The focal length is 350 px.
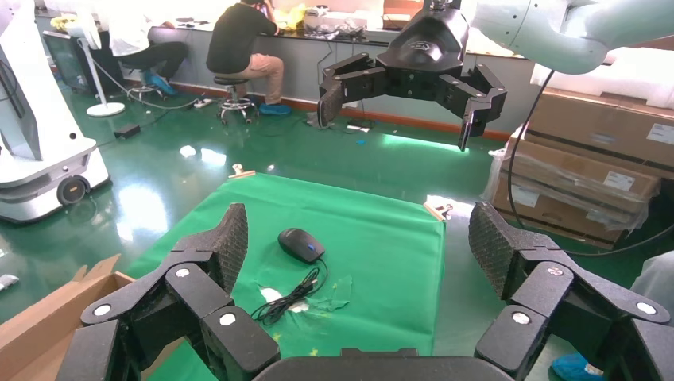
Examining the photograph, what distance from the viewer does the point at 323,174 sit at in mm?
2582

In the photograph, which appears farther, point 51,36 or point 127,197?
point 51,36

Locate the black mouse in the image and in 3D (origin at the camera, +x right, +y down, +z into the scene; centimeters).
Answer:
[300,244], at (-7.7, 10.1, 70.4)

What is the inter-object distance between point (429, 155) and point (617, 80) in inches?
53.15

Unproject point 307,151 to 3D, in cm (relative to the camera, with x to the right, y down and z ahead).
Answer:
(-25.4, -36.2, 288.3)

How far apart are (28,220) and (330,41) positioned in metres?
2.613

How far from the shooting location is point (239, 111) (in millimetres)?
3623

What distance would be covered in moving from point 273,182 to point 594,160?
1657 millimetres

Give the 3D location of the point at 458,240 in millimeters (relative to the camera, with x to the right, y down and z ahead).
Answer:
(693, 266, 1987)

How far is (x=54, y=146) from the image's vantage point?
2083 millimetres

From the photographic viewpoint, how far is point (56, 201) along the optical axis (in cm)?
215.5

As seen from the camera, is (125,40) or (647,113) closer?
(647,113)

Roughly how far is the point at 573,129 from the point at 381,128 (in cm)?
179.1

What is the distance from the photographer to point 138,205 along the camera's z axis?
2244 millimetres

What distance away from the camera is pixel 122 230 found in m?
2.034

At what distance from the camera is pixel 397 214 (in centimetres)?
84.4

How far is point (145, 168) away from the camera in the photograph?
8.611 feet

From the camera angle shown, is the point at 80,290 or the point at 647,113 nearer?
the point at 80,290
